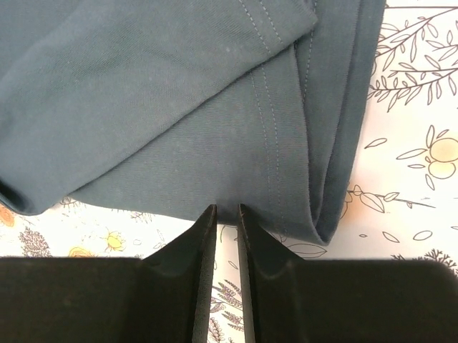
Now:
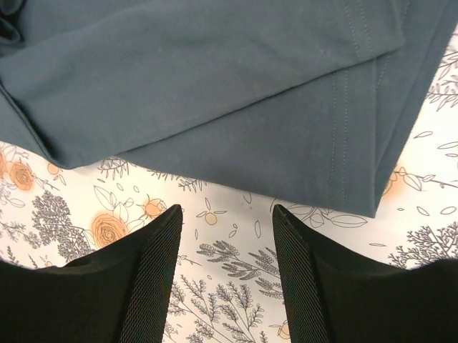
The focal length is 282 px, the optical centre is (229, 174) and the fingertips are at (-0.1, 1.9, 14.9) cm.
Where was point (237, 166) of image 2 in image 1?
[177, 195]
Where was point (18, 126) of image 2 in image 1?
out of view
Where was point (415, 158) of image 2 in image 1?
[370, 173]
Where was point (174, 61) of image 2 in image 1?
[93, 90]
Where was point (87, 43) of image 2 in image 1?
[11, 87]
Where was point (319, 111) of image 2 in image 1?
[245, 121]
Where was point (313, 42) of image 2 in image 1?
[216, 41]
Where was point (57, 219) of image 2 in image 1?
[40, 252]
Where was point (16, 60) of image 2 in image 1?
out of view
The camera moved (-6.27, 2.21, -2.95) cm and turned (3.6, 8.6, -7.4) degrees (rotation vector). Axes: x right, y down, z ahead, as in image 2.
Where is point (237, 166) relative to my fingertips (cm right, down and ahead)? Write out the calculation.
In image 1: (177, 195)
Lens distortion: small
With the camera's turn undone = (177, 195) rotated by (-3.6, -8.6, 7.4) degrees = (128, 204)
Shift in x = 128 - 237 = -109 px
Pixels from centre = 128 - 229 = -101 px
Depth = (focal length * move right - pixels from centre * move ahead) / shift = (282 * (-6.27) - (-101) * (-2.95)) / (-109) = (-1768.14 - 297.95) / (-109) = -2066.09 / (-109) = 19.0 cm
Right of the camera = (x - centre x) * depth / focal length = (237 - 229) * 19.0 / 282 = 0.5 cm
Down from the camera = (y - centre y) * depth / focal length = (166 - 174) * 19.0 / 282 = -0.5 cm
From the fingertips = (right, down, depth) - fingertips = (0.5, -0.5, 19.0) - (-0.1, 1.9, 14.9) = (0.6, -2.4, 4.1) cm
Between the fingers? no
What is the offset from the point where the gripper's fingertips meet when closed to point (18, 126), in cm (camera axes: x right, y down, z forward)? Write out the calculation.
In image 1: out of view, so can't triangulate
Estimated depth: about 21.7 cm
Right of the camera: about -16.5 cm
Down from the camera: about -3.7 cm
From the fingertips = (right, down, depth) - fingertips = (-16.5, -3.7, 21.7) - (-0.1, 1.9, 14.9) = (-16.4, -5.6, 6.8) cm
Between the fingers? no
